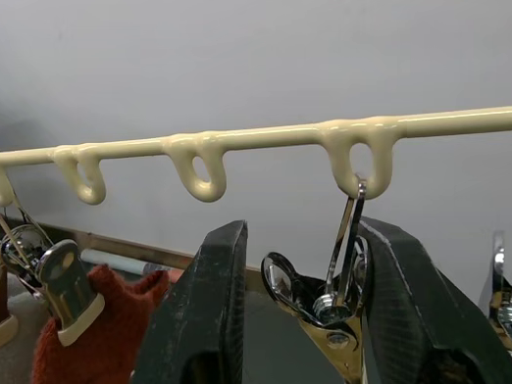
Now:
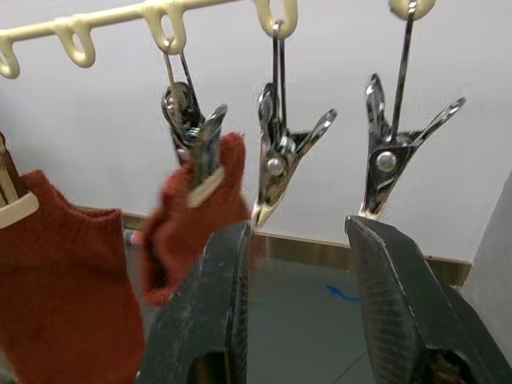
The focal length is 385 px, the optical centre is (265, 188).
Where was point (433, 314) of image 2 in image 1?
on the gripper
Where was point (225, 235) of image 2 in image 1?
on the gripper
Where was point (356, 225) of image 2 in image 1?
on the gripper
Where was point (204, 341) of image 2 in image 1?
on the gripper
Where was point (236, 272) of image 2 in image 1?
on the gripper
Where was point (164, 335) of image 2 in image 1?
on the gripper
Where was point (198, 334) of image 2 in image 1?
on the gripper
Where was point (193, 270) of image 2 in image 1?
on the gripper
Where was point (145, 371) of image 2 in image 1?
on the gripper
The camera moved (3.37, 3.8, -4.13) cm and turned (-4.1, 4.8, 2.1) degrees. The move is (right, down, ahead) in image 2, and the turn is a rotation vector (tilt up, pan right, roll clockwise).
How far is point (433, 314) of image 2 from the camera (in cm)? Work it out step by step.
In image 1: it moves with the camera, so can't triangulate
Estimated depth ≈ 6.5 cm
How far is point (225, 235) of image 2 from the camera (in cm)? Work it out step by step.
In image 1: it moves with the camera, so can't triangulate
Estimated depth ≈ 8.6 cm
